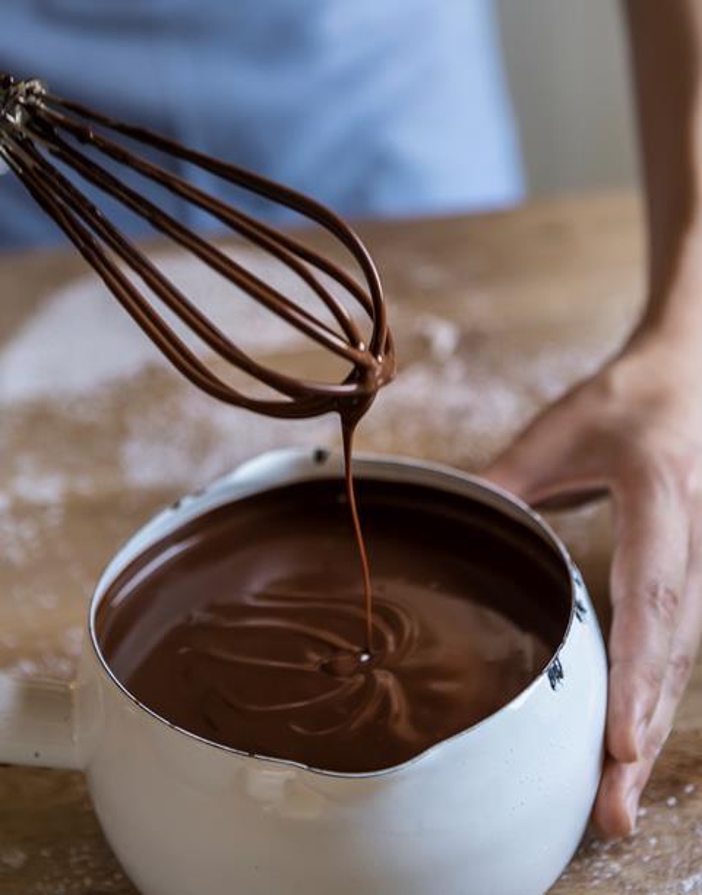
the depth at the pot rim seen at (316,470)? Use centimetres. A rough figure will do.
57 centimetres.

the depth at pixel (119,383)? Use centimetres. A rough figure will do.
74 centimetres.

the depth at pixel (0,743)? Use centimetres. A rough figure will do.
50 centimetres.

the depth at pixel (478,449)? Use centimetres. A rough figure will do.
68 centimetres.

